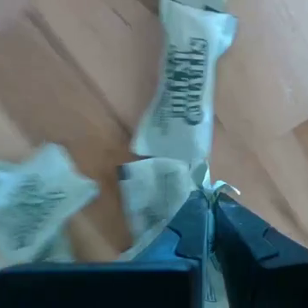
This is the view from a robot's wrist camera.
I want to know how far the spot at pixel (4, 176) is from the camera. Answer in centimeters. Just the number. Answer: 13
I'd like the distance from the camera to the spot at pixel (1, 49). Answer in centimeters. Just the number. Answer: 12
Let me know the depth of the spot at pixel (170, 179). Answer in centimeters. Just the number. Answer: 12
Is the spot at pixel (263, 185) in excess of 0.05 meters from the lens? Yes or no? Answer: Yes
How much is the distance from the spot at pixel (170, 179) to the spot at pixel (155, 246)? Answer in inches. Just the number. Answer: 2
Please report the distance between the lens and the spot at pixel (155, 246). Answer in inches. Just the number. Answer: 3
